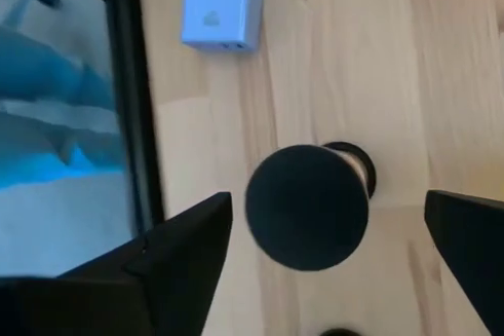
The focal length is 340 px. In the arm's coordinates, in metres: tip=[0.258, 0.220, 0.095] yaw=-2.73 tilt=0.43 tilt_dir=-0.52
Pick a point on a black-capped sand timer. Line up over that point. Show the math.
Black-capped sand timer: at (308, 204)
Spot straight below the gripper: (332, 207)
Offset right in the image ≈ -0.007 m
Offset up in the image ≈ 0.001 m
Image right, in the arm's axes = (cos(yaw), sin(yaw)) = (cos(-2.73), sin(-2.73)) = (-0.916, -0.400)
Image up, in the arm's axes = (-sin(yaw), cos(yaw)) = (0.400, -0.916)
Move = offset right · image right + offset up · image up = -0.007 · (-0.916, -0.400) + 0.001 · (0.400, -0.916) = (0.007, 0.002) m
Target = tip + move = (0.258, 0.220) + (0.007, 0.002) = (0.265, 0.222) m
Length of the move = √(0.007² + 0.002²) = 0.007 m
Already lined up (within 0.02 m)? 0.007 < 0.02, so yes
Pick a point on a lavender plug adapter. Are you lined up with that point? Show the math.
Lavender plug adapter: at (221, 4)
Spot straight below the gripper: (332, 207)
Offset right in the image ≈ -0.083 m
Offset up in the image ≈ 0.106 m
Image right, in the arm's axes = (cos(yaw), sin(yaw)) = (cos(-2.73), sin(-2.73)) = (-0.916, -0.400)
Image up, in the arm's axes = (-sin(yaw), cos(yaw)) = (0.400, -0.916)
Move = offset right · image right + offset up · image up = -0.083 · (-0.916, -0.400) + 0.106 · (0.400, -0.916) = (0.118, -0.064) m
Target = tip + move = (0.258, 0.220) + (0.118, -0.064) = (0.376, 0.156) m
Length of the move = √(0.118² + (-0.064)²) = 0.134 m
Lined up (within 0.02 m)? 0.134 ≥ 0.02, so no
